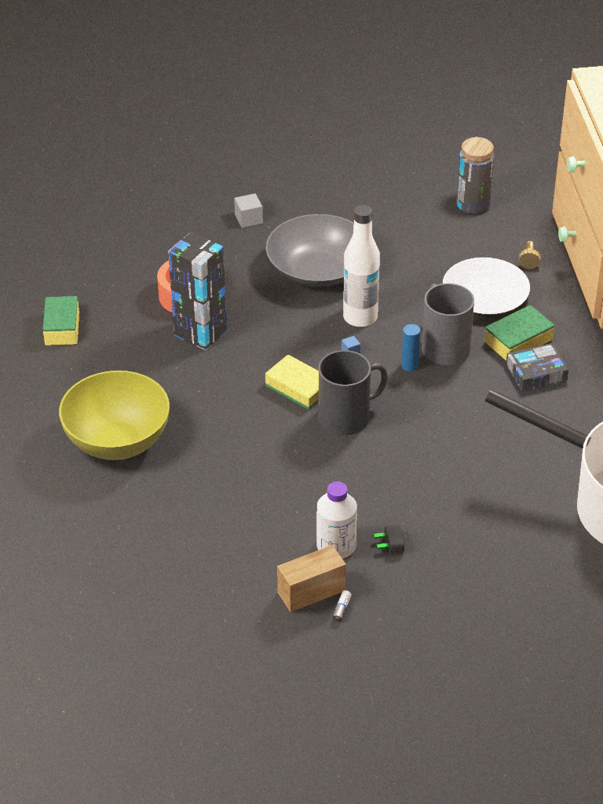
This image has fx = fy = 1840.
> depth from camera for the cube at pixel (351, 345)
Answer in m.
3.13m.
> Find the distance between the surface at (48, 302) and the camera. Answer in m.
3.19m.
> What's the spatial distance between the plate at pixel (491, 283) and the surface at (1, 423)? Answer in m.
0.90m.
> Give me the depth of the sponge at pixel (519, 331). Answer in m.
3.13m.
